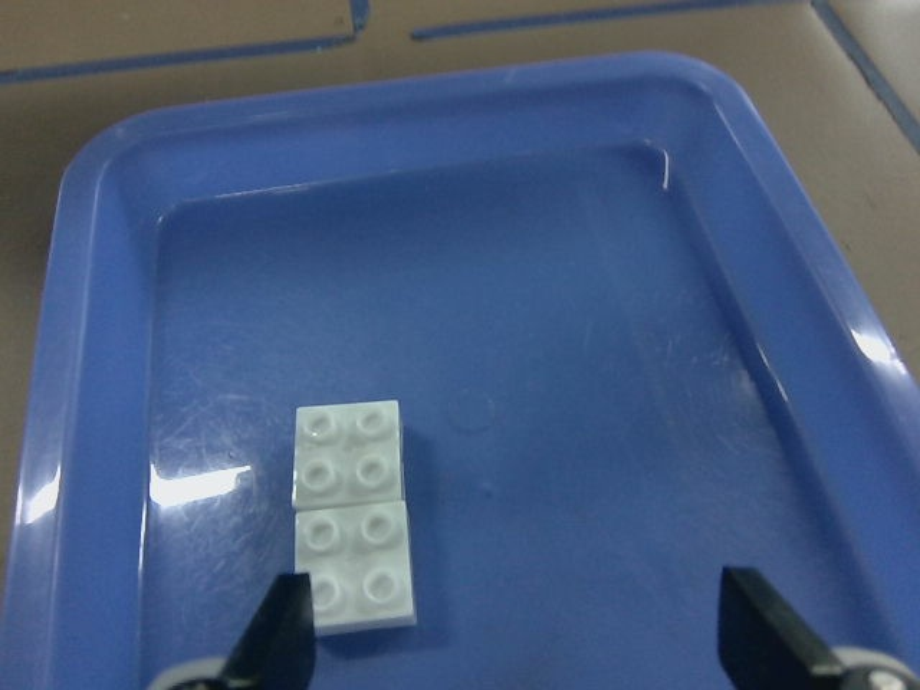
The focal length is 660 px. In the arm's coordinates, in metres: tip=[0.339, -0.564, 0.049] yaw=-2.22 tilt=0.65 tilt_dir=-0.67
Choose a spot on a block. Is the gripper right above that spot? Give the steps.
Block: at (352, 549)
Where the gripper would land: (503, 621)
Gap right in the picture: about -0.043 m
Gap up in the picture: about 0.017 m
Picture right, in the arm's axes = (cos(yaw), sin(yaw)) = (cos(-2.22), sin(-2.22)) = (-0.605, -0.797)
Picture up, in the arm's axes = (-sin(yaw), cos(yaw)) = (0.797, -0.605)
Move = gap right * picture right + gap up * picture up = -0.043 * (-0.605, -0.797) + 0.017 * (0.797, -0.605) = (0.040, 0.024) m
Goal = tip + move = (0.339, -0.564) + (0.040, 0.024) = (0.379, -0.540) m
Distance to move = sqrt(0.040^2 + 0.024^2) = 0.047 m
Lined up (within 0.02 m)? 0.047 >= 0.02, so no
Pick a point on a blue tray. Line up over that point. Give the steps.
Blue tray: at (577, 259)
Where the gripper would land: (503, 621)
Gap right in the picture: about 0.035 m
Gap up in the picture: about 0.133 m
Picture right, in the arm's axes = (cos(yaw), sin(yaw)) = (cos(-2.22), sin(-2.22)) = (-0.605, -0.797)
Picture up, in the arm's axes = (-sin(yaw), cos(yaw)) = (0.797, -0.605)
Move = gap right * picture right + gap up * picture up = 0.035 * (-0.605, -0.797) + 0.133 * (0.797, -0.605) = (0.085, -0.108) m
Goal = tip + move = (0.339, -0.564) + (0.085, -0.108) = (0.424, -0.672) m
Distance to move = sqrt(0.085^2 + (-0.108)^2) = 0.137 m
Lined up before the move (within 0.02 m)? 0.137 >= 0.02, so no
